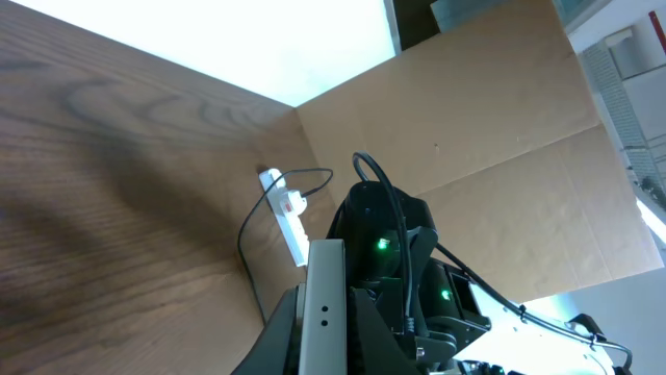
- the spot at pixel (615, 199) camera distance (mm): 884
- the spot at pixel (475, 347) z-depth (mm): 278
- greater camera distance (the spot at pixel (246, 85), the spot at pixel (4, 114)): spot at pixel (246, 85)
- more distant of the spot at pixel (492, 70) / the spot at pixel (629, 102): spot at pixel (629, 102)
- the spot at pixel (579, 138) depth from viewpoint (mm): 889
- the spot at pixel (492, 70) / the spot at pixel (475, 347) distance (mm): 855
